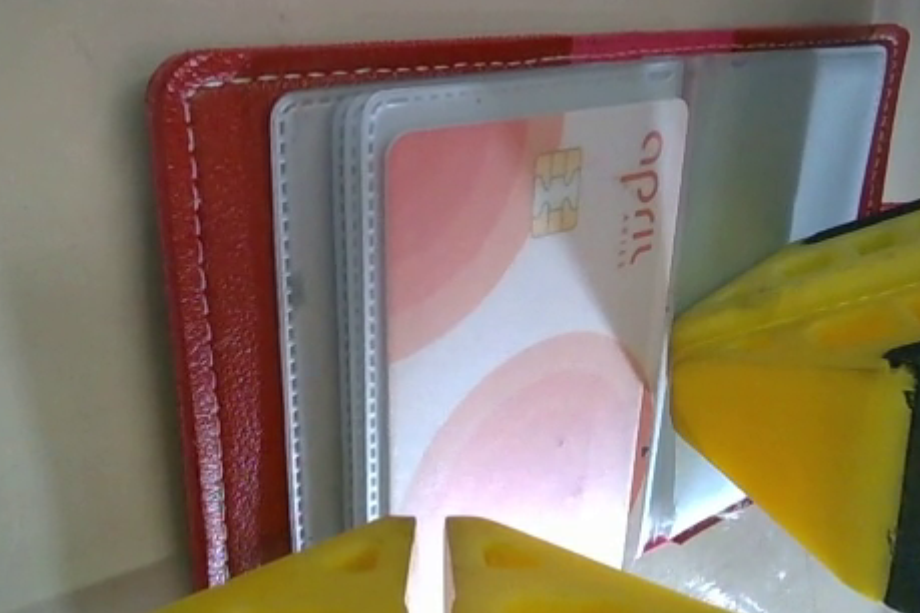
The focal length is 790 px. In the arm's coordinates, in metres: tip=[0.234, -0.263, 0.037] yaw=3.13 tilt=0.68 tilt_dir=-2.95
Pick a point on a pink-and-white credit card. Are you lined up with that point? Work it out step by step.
Pink-and-white credit card: at (518, 307)
Where the gripper would land, going straight down: (384, 518)
Gap right in the picture ≈ 0.022 m
Gap up in the picture ≈ 0.024 m
Picture right, in the arm's axes = (cos(yaw), sin(yaw)) = (cos(3.13), sin(3.13)) = (-1.000, 0.012)
Picture up, in the arm's axes = (-sin(yaw), cos(yaw)) = (-0.012, -1.000)
Move = gap right × picture right + gap up × picture up = 0.022 × (-1.000, 0.012) + 0.024 × (-0.012, -1.000) = (-0.022, -0.024) m
Goal = tip + move = (0.234, -0.263) + (-0.022, -0.024) = (0.212, -0.287) m
Distance to move = √((-0.022)² + (-0.024)²) = 0.033 m
Lined up (within 0.02 m)? 0.033 ≥ 0.02, so no
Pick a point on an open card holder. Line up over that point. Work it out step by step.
Open card holder: at (185, 285)
Where the gripper would land, going straight down: (384, 518)
Gap right in the picture ≈ -0.020 m
Gap up in the picture ≈ 0.036 m
Picture right, in the arm's axes = (cos(yaw), sin(yaw)) = (cos(3.13), sin(3.13)) = (-1.000, 0.012)
Picture up, in the arm's axes = (-sin(yaw), cos(yaw)) = (-0.012, -1.000)
Move = gap right × picture right + gap up × picture up = -0.020 × (-1.000, 0.012) + 0.036 × (-0.012, -1.000) = (0.020, -0.036) m
Goal = tip + move = (0.234, -0.263) + (0.020, -0.036) = (0.254, -0.299) m
Distance to move = √(0.020² + (-0.036)²) = 0.041 m
Already lined up (within 0.02 m)? 0.041 ≥ 0.02, so no
